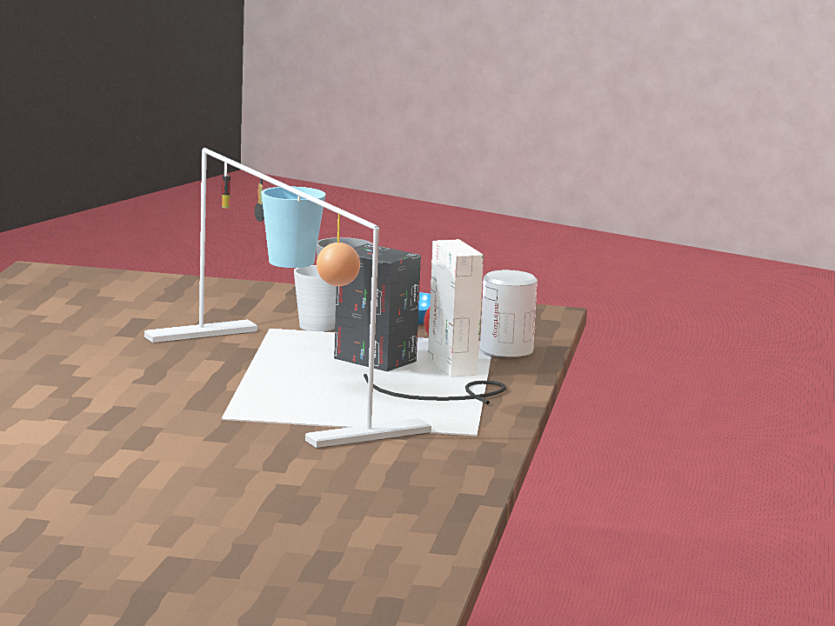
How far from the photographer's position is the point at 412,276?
319.2cm

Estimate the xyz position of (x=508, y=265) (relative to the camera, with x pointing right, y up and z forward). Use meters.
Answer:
(0.249, 0.130, 6.486)

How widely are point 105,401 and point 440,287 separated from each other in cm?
48.5

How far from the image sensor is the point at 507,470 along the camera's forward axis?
2815mm

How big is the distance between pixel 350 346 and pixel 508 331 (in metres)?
0.220

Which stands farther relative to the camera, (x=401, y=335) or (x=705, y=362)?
(x=705, y=362)

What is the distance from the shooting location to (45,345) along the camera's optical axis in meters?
3.248

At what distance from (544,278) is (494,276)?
3107 millimetres

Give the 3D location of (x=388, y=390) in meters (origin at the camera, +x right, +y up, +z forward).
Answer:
(-0.038, -0.101, 3.085)

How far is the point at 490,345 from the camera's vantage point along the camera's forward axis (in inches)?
128.70

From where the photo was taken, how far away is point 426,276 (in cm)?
632.7

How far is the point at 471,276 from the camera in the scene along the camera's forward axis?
314.6 cm

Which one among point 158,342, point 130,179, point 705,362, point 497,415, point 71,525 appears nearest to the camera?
point 71,525

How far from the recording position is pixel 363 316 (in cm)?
319.1

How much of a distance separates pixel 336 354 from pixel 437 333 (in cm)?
14.2

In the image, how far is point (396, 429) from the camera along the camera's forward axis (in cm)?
291.5

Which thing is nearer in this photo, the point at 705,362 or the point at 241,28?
the point at 705,362

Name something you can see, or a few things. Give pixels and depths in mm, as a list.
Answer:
- cup (315, 300): 3355 mm
- can (508, 314): 3249 mm
